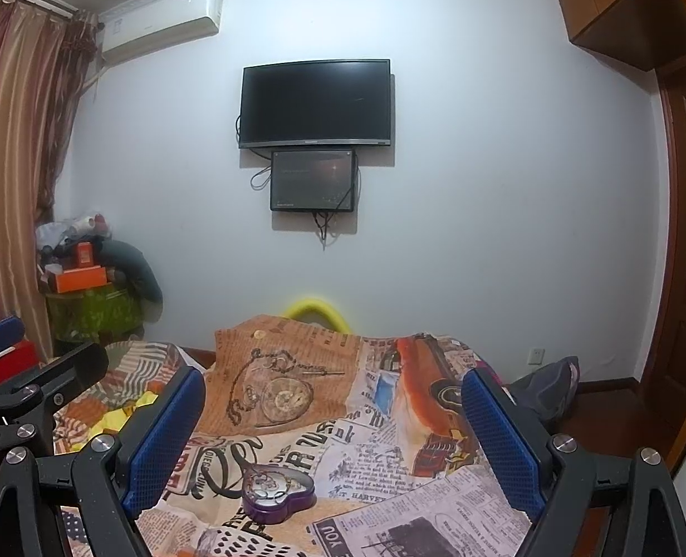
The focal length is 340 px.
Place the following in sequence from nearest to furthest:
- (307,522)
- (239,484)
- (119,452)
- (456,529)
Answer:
(119,452) < (456,529) < (307,522) < (239,484)

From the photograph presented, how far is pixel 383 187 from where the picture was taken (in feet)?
5.15

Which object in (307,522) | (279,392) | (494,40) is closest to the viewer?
(307,522)

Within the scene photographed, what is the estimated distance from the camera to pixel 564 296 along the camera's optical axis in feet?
5.14

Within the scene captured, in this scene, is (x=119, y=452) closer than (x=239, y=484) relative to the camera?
Yes

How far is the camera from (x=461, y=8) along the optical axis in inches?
52.24

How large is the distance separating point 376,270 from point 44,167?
211.2cm

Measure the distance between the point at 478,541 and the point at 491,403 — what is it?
37.4 centimetres

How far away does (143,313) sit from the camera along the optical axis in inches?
71.98

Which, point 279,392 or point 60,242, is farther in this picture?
point 60,242

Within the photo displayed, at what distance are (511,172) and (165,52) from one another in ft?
6.72

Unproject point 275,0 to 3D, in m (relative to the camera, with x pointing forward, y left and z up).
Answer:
(1.413, 0.355, 1.537)

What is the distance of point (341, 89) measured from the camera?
1.43 metres

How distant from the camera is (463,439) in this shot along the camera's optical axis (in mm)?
671

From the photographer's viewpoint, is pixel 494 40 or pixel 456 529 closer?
pixel 456 529

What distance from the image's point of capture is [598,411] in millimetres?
1424

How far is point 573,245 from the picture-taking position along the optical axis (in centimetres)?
151.0

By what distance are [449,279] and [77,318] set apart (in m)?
1.90

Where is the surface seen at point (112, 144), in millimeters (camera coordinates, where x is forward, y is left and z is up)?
(1645, 1407, 830)

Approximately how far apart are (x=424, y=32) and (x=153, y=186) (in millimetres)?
1676

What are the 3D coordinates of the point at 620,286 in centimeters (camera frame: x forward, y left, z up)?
(150.9, -160.9, -4.2)

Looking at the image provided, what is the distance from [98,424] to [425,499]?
0.70 metres

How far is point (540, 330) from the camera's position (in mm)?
1617
